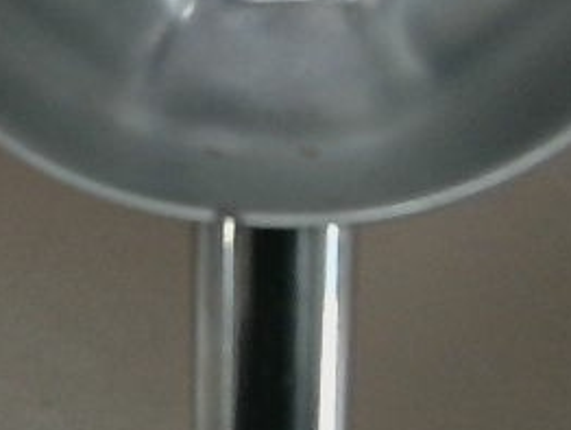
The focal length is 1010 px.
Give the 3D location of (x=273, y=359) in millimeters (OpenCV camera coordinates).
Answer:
(-1, 14, 105)

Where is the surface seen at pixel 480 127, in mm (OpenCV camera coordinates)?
(23, -10, 122)

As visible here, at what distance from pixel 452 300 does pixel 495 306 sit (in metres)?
0.015

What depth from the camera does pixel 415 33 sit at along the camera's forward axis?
0.133 meters

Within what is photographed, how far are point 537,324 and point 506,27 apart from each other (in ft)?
0.827

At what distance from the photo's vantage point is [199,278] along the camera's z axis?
0.107 metres

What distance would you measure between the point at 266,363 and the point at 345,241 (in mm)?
15

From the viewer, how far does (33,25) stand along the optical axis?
123 millimetres

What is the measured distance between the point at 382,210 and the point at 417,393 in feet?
0.893

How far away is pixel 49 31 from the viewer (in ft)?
0.407

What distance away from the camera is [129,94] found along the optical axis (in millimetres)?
126

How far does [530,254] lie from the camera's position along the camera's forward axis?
1.177ft

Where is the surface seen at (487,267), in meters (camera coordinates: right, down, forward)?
(0.068, 0.017, 0.359)

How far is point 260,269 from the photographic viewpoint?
103 millimetres

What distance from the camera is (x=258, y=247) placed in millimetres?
103

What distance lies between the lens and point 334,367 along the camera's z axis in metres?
0.108
